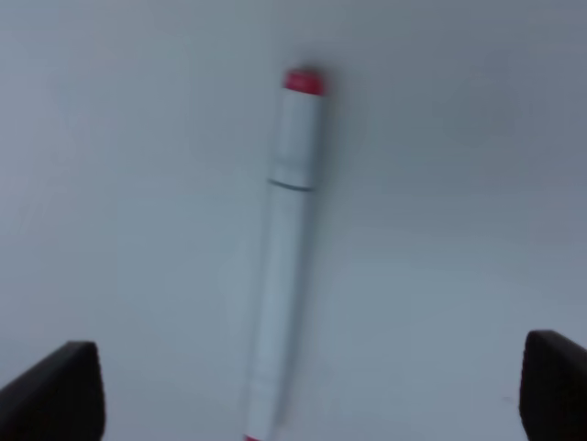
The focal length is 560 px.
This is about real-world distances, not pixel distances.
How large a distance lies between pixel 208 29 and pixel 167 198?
0.222 feet

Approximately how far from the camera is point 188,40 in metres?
0.20

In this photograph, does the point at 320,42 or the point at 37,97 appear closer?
the point at 320,42

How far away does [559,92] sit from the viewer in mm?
190

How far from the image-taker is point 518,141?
0.644ft

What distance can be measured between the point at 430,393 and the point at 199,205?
12.2 centimetres

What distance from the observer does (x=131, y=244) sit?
0.23m

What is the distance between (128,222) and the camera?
0.763 feet

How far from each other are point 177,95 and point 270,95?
0.04m

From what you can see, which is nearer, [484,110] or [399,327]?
[484,110]

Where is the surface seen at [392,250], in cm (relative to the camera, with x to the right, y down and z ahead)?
(3.7, 1.1, 21.5)

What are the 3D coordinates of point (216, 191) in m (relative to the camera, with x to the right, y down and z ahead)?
(-0.031, -0.012, 0.218)

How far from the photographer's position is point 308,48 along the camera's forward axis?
19.4cm

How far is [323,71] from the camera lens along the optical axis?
7.69 inches

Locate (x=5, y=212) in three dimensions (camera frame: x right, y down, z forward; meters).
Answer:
(-0.123, -0.004, 0.240)

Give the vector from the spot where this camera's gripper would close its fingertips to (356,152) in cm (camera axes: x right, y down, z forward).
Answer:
(2.0, -5.5, 8.4)

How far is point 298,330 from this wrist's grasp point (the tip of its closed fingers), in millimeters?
116

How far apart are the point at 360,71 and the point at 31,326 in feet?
0.61

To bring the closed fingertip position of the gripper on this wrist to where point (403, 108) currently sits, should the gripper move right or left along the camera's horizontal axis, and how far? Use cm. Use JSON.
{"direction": "right", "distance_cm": 3.5}

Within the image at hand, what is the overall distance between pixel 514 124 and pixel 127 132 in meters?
0.14

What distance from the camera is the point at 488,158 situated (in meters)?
0.20

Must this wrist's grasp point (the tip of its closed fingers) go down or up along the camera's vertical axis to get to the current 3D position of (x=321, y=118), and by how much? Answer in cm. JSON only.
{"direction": "up", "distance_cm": 6.7}

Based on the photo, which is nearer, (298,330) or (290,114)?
(290,114)

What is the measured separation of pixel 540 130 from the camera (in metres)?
0.19

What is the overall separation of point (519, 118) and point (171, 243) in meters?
0.14
